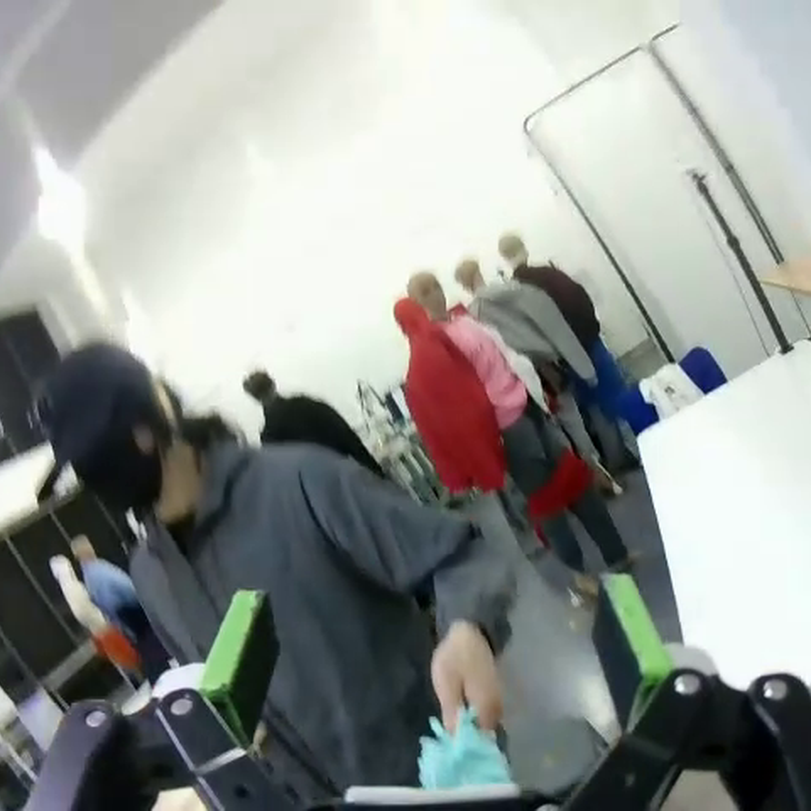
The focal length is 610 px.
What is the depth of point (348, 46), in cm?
410.3
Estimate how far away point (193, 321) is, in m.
5.23
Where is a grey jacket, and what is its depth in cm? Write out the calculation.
Pixel: (519, 311)
Endpoints: (488, 286), (596, 378)
Size in the image = √((596 − 488)² + (378 − 286)²) = 142 px
Physical size ≈ 75.8 cm
Distance from the camera = focal length × physical size ÷ size in the image = 610 × 75.8 ÷ 142 = 325.6 cm
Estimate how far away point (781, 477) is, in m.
0.98
